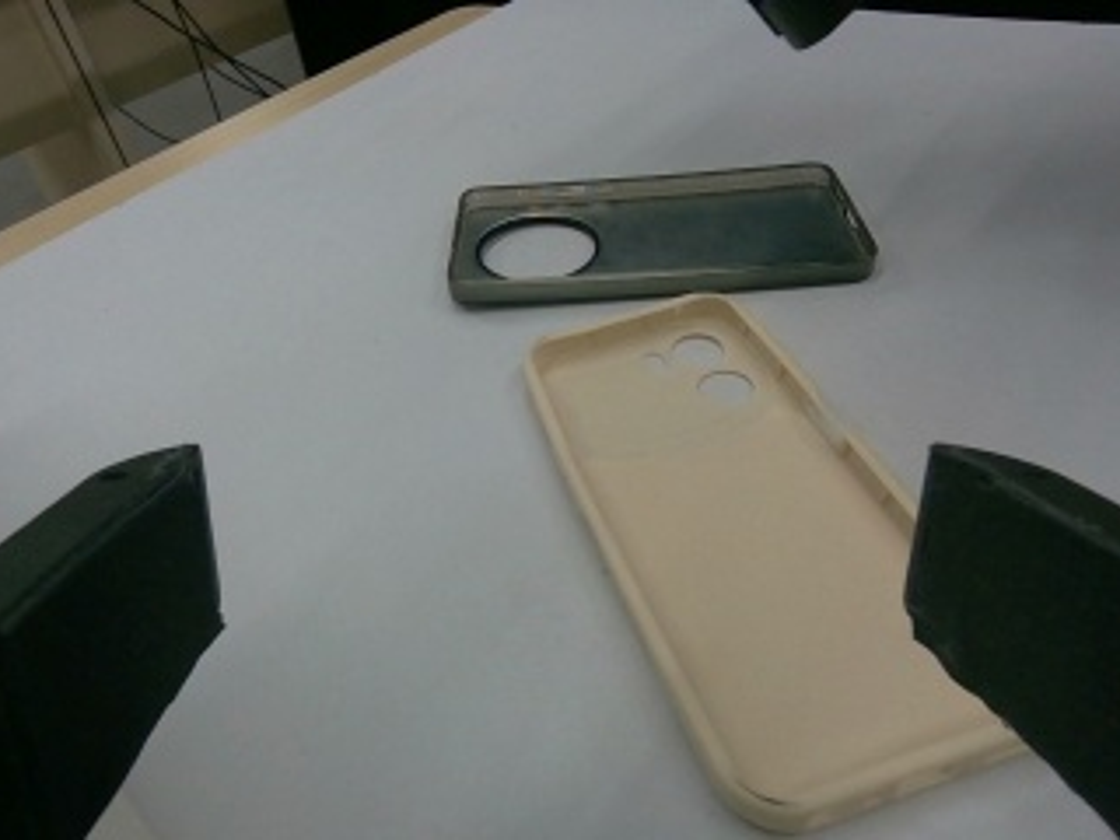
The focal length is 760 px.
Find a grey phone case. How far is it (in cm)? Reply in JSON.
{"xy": [670, 236], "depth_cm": 32.2}
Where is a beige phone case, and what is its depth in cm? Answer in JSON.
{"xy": [754, 596], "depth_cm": 19.6}
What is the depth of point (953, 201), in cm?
31.9
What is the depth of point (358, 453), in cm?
25.5
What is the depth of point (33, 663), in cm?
6.1
